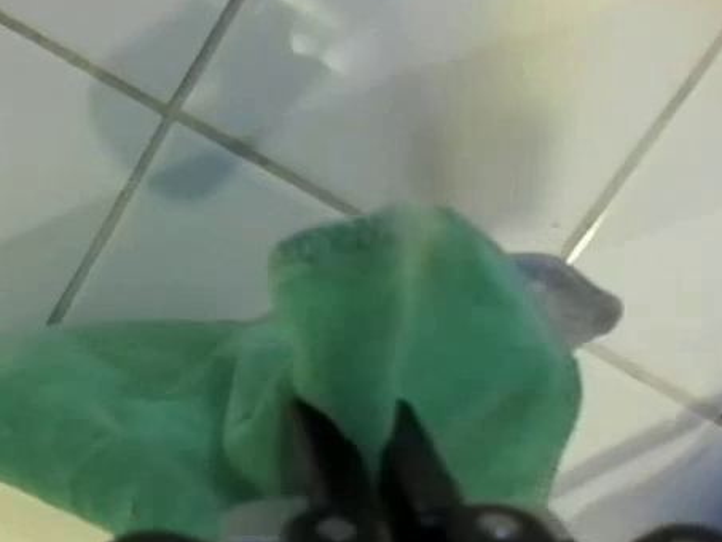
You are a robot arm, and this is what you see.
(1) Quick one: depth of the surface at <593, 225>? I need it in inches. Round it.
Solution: About 13 in
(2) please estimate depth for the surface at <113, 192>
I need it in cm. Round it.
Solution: About 30 cm
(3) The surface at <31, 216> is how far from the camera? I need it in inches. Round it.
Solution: About 12 in
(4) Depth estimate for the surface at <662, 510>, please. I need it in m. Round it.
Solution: About 0.37 m
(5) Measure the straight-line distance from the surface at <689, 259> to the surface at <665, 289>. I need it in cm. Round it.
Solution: About 1 cm
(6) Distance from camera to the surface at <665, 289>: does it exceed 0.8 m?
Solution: No
